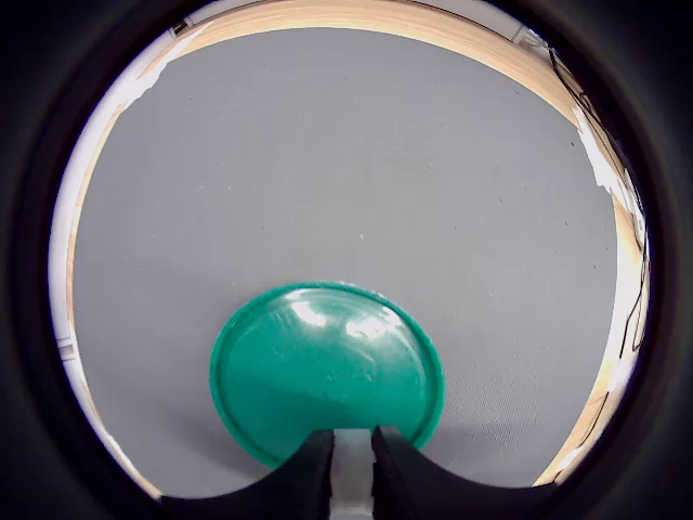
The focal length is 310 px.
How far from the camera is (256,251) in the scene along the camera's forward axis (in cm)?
10.5

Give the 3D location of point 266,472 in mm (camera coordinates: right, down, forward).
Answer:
(-38, 94, 99)

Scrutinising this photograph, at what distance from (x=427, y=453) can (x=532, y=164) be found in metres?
0.137

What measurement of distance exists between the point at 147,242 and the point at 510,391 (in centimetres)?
17.3

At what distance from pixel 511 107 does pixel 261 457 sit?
0.663ft

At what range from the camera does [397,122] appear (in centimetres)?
10.7

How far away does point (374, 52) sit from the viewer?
4.30 inches

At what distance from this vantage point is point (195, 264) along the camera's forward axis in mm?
105

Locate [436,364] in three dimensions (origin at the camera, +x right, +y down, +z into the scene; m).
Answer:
(0.029, 0.032, 0.095)

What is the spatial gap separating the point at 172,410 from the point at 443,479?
12.3 cm

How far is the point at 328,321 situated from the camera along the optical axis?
0.100 meters

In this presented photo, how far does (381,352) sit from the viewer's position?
9.9 centimetres

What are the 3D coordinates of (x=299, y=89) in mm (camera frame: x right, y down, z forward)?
(-22, -78, 108)

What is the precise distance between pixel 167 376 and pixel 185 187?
8.4 cm

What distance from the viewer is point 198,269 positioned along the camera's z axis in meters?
0.104

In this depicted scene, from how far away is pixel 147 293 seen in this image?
104mm

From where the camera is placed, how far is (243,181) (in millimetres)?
106
